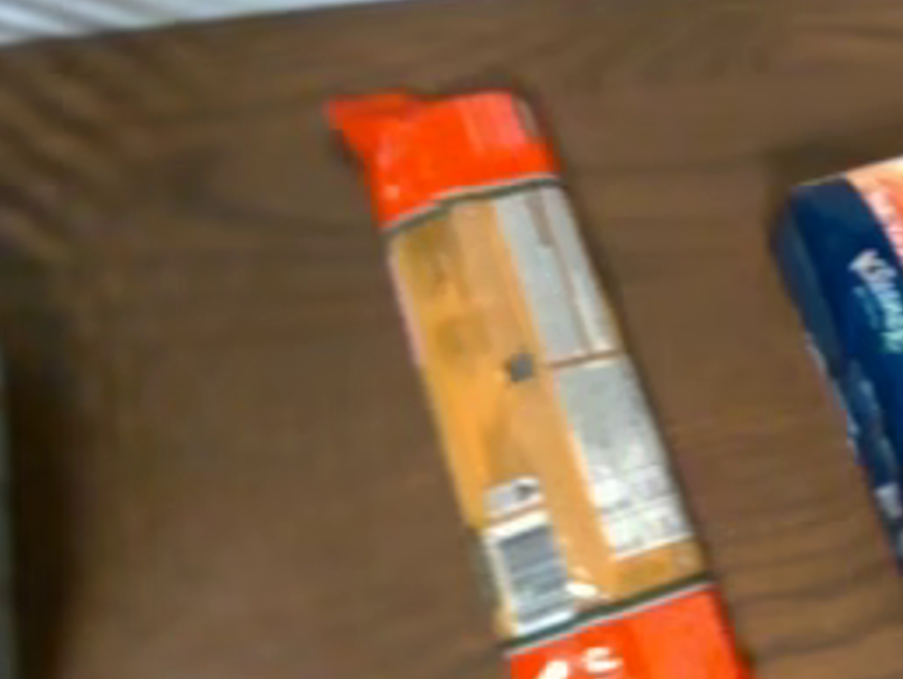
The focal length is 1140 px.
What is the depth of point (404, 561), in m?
0.466
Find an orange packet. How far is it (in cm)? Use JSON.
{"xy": [628, 666], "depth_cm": 43.9}
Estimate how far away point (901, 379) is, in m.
0.458
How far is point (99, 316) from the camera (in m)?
0.478
